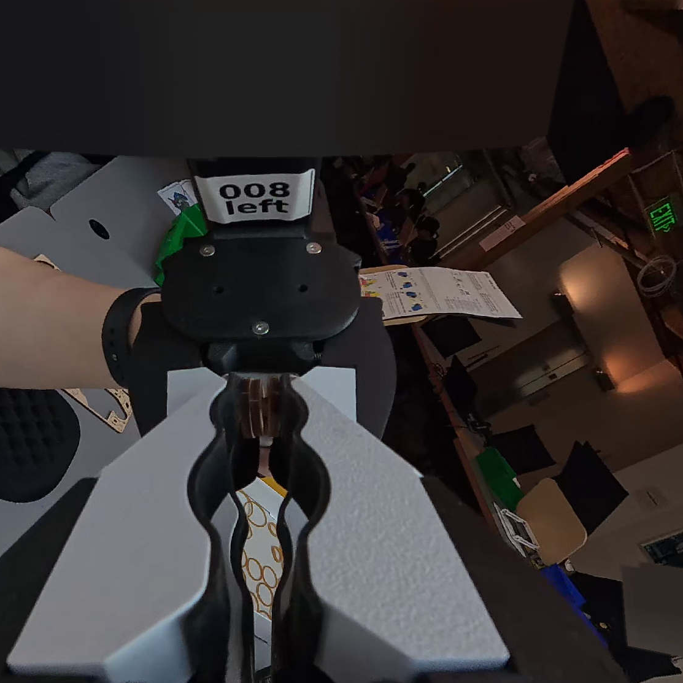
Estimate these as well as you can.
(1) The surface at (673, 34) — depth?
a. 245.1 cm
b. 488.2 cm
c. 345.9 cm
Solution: b.
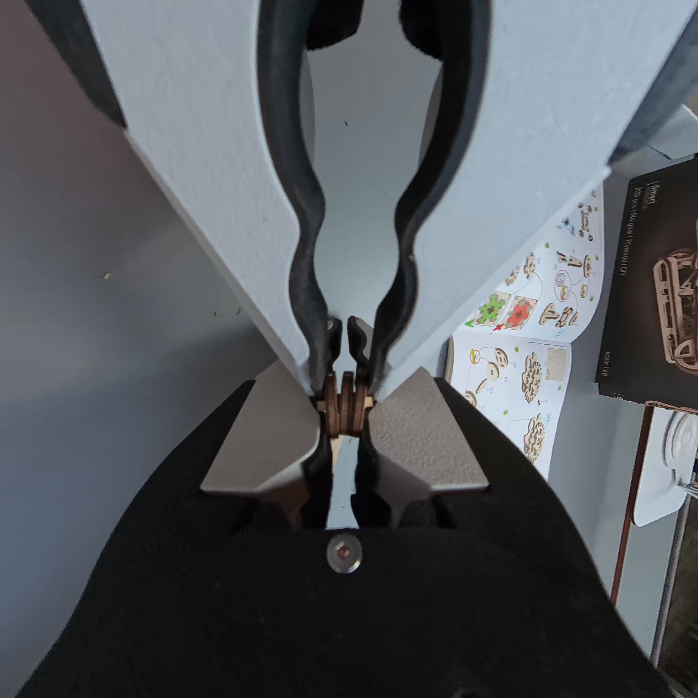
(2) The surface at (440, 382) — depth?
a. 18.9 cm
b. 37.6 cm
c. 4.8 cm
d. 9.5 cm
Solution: d.
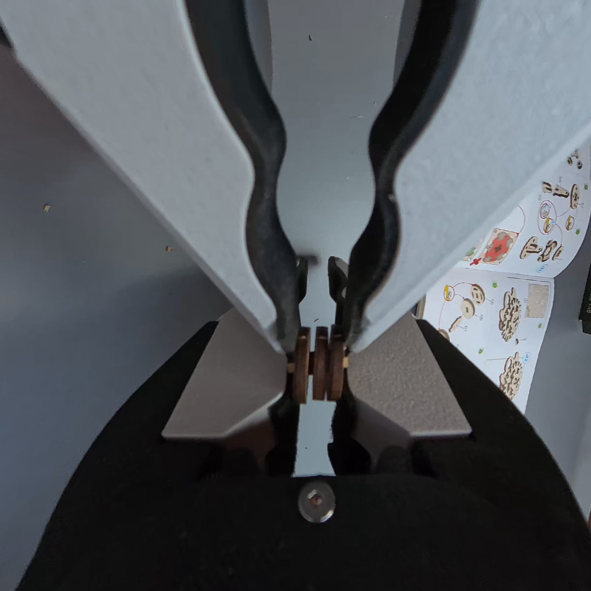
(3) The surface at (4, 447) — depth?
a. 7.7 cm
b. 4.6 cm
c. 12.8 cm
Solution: c.
